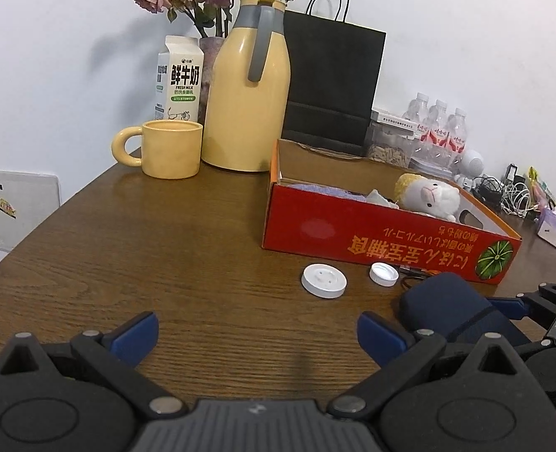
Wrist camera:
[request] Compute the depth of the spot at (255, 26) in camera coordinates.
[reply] 43.5 centimetres
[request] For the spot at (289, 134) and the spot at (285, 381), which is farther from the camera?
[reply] the spot at (289, 134)
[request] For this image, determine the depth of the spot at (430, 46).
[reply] 65.0 centimetres
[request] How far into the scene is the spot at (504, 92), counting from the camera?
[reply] 69.4 centimetres
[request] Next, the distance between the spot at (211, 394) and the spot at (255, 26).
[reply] 50.5 centimetres
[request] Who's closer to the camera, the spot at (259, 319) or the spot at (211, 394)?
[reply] the spot at (211, 394)
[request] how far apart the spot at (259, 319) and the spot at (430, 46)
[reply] 80.5 centimetres
